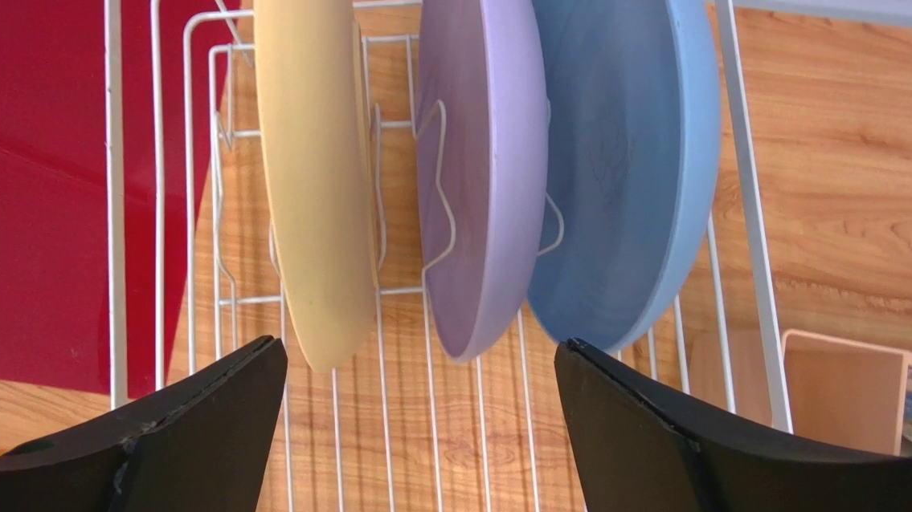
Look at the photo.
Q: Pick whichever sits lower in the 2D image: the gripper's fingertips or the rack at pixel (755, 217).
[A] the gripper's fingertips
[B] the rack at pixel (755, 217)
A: [A] the gripper's fingertips
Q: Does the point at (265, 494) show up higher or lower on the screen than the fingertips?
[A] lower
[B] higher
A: [A] lower
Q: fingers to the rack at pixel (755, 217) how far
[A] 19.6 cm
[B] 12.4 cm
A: [A] 19.6 cm
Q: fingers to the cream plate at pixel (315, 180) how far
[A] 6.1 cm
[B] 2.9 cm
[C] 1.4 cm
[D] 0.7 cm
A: [A] 6.1 cm
